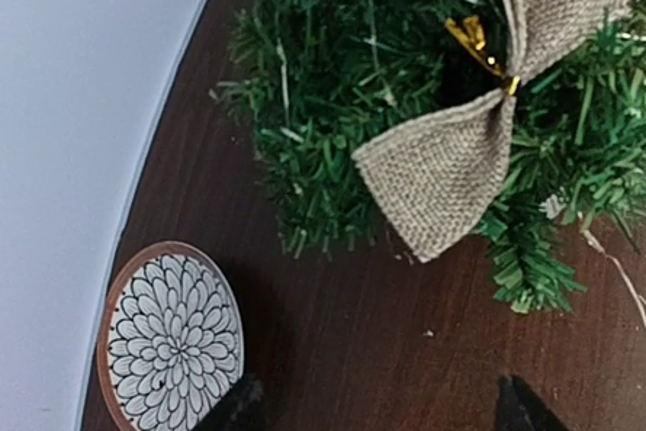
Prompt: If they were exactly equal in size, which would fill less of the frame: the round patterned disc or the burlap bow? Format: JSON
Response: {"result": "the round patterned disc"}

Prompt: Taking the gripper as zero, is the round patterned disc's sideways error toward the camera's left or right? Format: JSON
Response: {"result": "left"}

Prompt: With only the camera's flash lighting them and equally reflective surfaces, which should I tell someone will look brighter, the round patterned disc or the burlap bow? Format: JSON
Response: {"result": "the burlap bow"}

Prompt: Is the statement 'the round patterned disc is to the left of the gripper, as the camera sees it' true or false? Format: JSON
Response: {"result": "true"}

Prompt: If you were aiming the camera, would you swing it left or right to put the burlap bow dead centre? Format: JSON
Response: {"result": "right"}

